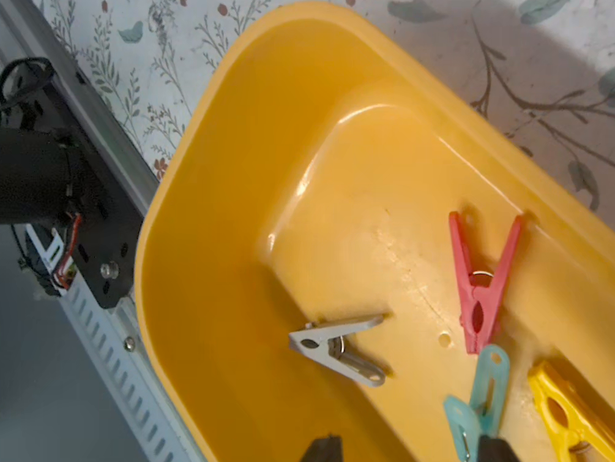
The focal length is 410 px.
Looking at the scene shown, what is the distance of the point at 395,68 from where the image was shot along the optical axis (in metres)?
0.121

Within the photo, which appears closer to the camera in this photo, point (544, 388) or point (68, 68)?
point (544, 388)

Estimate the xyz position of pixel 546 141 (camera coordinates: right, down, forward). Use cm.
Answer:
(9.7, -3.4, 15.0)

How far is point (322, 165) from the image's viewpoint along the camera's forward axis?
217 mm

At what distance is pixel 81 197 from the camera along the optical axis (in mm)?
350

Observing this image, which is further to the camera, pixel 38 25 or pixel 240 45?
pixel 38 25

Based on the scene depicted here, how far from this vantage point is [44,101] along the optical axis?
0.366 m

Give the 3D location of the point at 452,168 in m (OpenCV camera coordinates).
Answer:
(0.065, -0.026, 0.173)

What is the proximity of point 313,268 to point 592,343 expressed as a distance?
0.452 feet

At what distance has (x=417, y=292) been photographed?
0.187 metres

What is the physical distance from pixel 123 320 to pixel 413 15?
0.920ft

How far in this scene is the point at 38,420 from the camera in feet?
1.431

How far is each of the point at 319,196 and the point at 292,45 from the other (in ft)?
0.255

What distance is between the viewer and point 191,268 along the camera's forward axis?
0.720 feet

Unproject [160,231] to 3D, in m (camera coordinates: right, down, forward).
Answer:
(-0.061, 0.000, 0.202)

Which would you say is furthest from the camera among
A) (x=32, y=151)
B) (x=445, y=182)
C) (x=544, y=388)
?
(x=32, y=151)

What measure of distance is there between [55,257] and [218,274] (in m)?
0.234

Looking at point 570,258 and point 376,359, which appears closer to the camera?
point 570,258

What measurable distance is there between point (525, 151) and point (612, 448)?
0.365 feet

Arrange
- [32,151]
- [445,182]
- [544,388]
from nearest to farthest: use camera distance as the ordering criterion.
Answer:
[544,388]
[445,182]
[32,151]

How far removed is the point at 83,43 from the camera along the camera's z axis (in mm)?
364

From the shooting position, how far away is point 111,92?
343mm

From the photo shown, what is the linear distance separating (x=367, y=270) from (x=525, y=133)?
0.096m
